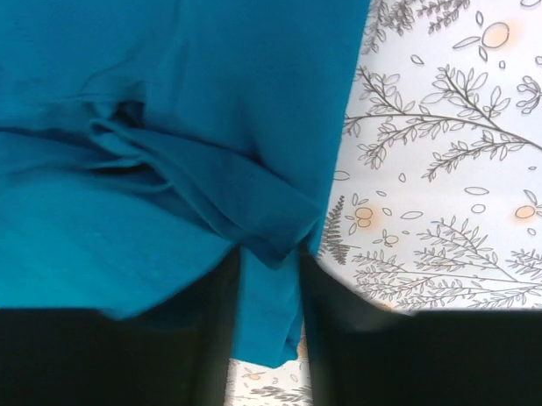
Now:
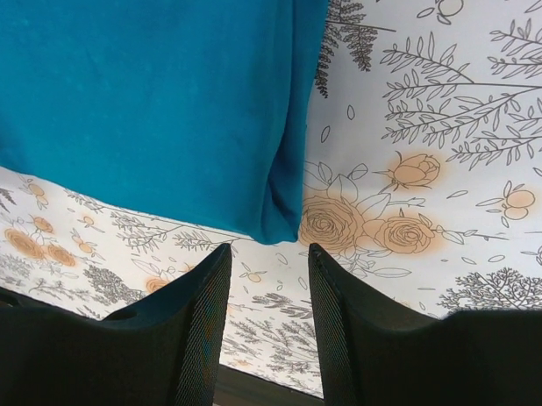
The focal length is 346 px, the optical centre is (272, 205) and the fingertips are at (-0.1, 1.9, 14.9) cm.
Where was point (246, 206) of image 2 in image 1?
[275, 354]
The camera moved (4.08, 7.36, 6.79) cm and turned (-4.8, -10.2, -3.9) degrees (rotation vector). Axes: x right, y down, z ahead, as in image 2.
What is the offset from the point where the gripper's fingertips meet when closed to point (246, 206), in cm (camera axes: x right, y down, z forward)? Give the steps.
In image 1: (275, 354)
Lens distortion: small
Without the rotation = (275, 354) rotated by (4.8, 10.2, 3.9) degrees = (327, 325)
Parallax in y = 325 − 206 = 119 px
Pixels from centre = 325 − 205 = 120 px
Depth = (focal length × move down − pixels from centre × move ahead) ÷ parallax = (346 × 7.36 − 120 × 6.79) ÷ 119 = (2546.56 − 814.8) ÷ 119 = 1731.76 ÷ 119 = 14.6 cm
Right of the camera = (x − centre x) × depth ÷ focal length = (246 − 272) × 14.6 ÷ 346 = -1.1 cm
Down from the camera = (y − centre y) × depth ÷ focal length = (206 − 205) × 14.6 ÷ 346 = 0.0 cm
Offset = (right, down, depth) − fingertips = (-1.1, 0.0, 14.6) − (-0.1, 1.9, 14.9) = (-1.0, -1.9, -0.3) cm
Would closing now pinch that exact spot? maybe
